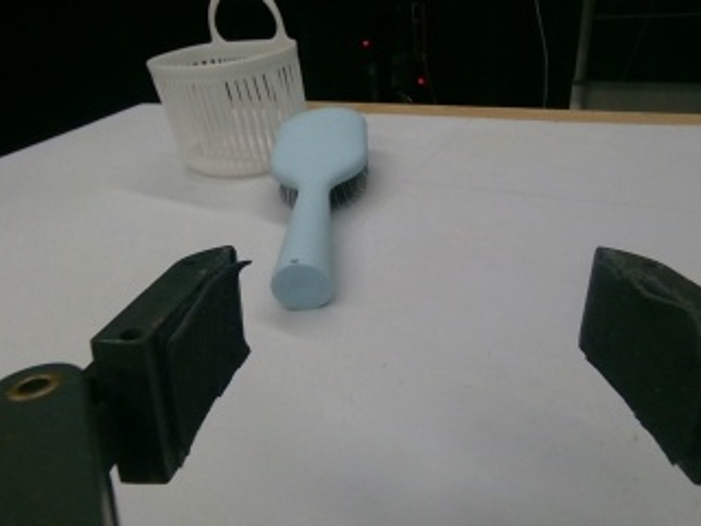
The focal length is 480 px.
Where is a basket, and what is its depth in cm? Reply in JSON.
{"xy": [228, 82], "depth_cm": 35.8}
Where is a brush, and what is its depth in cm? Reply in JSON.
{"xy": [320, 143], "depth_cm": 33.5}
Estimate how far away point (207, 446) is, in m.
0.18
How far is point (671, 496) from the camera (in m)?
0.15
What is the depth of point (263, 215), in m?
0.34
